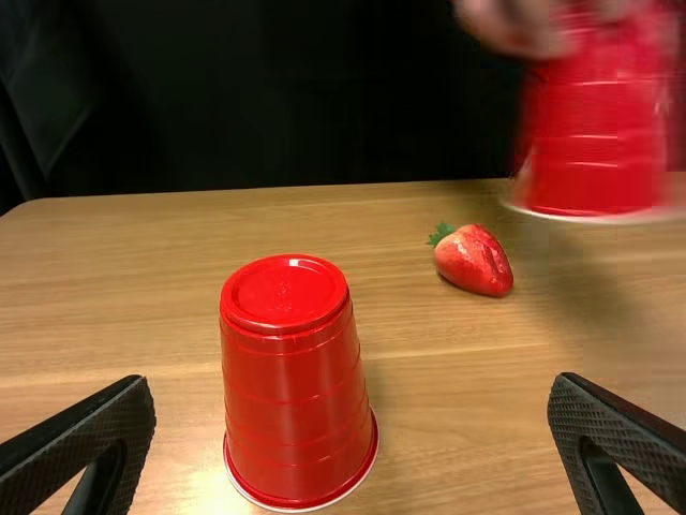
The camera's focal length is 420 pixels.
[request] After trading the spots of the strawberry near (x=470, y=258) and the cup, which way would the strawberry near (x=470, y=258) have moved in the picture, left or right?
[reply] left
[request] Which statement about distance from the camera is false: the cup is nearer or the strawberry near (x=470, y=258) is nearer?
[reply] the strawberry is nearer
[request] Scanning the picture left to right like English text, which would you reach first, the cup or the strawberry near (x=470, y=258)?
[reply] the cup
